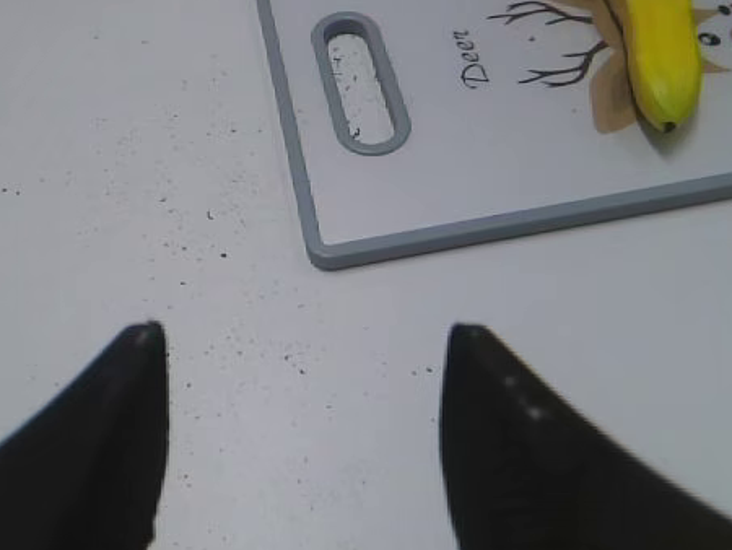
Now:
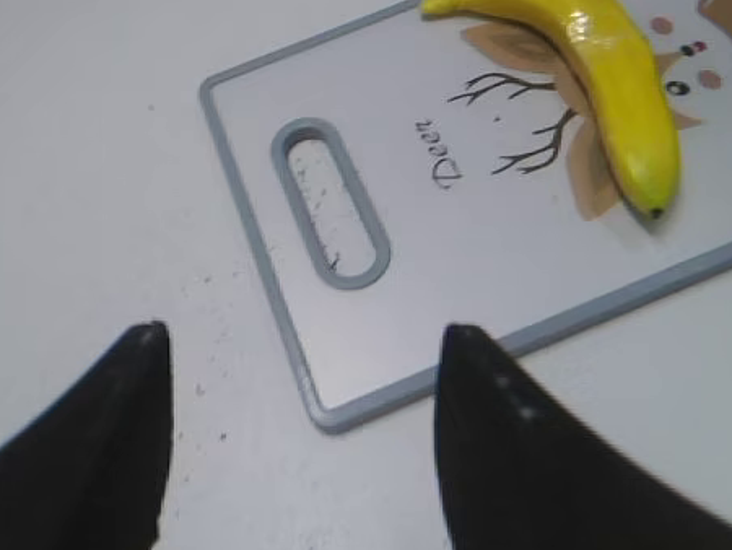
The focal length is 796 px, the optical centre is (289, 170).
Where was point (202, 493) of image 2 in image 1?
[192, 303]
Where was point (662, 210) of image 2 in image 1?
[675, 129]
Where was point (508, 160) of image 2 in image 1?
[535, 74]
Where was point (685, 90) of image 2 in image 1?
[716, 41]
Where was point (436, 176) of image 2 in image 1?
[465, 77]
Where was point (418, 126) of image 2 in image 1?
[456, 34]
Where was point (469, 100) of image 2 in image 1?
[508, 20]
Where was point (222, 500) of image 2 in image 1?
[209, 311]
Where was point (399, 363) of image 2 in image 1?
[400, 224]
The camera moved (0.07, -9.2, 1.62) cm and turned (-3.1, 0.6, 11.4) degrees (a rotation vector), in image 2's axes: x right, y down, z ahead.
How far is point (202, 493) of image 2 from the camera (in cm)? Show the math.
In image 1: (192, 303)
Lens distortion: small
With the camera's turn undone = (192, 303) rotated by (3.1, -0.6, -11.4) degrees = (208, 277)
Shift in y = 277 - 493 = -216 px
Pixels from centre = 277 - 170 = 107 px
Depth = (focal length × move down - pixels from centre × move ahead) / shift = (796 × (-9.2) - 107 × 1.62) / (-216) = (-7323.2 - 173.34) / (-216) = -7496.54 / (-216) = 34.7 cm
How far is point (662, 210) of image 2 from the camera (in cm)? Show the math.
In image 1: (675, 129)
Lens distortion: small
With the camera's turn undone = (675, 129) rotated by (3.1, -0.6, -11.4) degrees = (647, 11)
Shift in y = 11 - 210 = -199 px
Pixels from centre = 11 - 170 = -159 px
Depth = (focal length × move down - pixels from centre × move ahead) / shift = (796 × (-9.2) - (-159) × 1.62) / (-199) = (-7323.2 - (-257.58)) / (-199) = -7065.62 / (-199) = 35.5 cm
